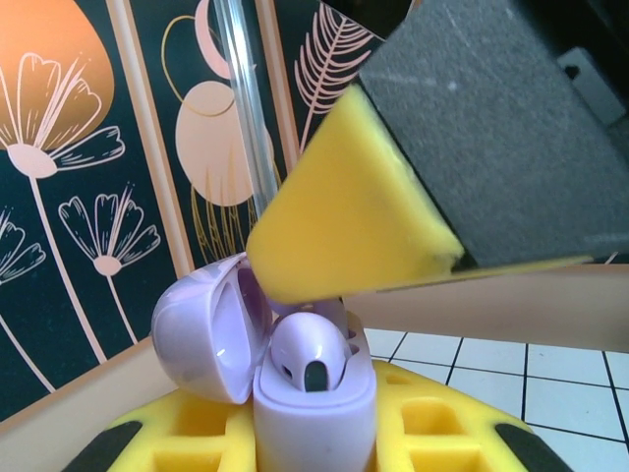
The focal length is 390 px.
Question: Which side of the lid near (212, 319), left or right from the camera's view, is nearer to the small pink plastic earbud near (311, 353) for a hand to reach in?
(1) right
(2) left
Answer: (1)

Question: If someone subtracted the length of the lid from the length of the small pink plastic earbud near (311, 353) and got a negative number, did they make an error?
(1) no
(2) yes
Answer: (1)

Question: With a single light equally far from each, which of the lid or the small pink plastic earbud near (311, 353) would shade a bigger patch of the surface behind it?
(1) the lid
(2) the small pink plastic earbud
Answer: (1)

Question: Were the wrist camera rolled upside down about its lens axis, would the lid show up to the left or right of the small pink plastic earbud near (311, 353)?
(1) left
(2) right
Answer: (2)

